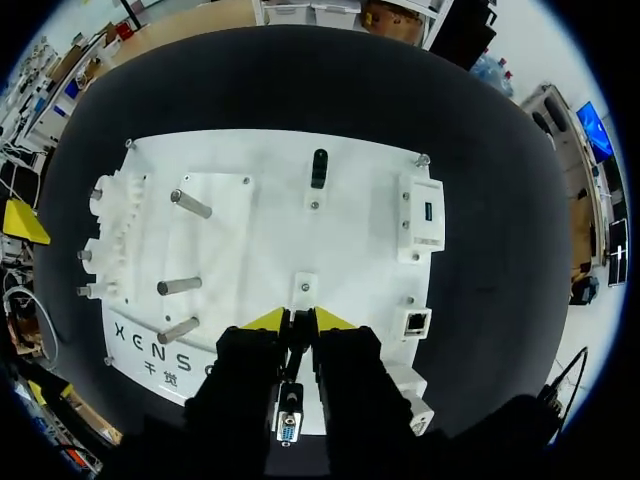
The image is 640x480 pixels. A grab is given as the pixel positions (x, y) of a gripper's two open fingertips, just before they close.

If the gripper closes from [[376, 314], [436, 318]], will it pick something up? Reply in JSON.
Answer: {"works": true}

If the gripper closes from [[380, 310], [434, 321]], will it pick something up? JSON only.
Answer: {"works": true}

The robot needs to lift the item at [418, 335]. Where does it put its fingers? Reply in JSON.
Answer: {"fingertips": [[380, 322], [431, 317]]}

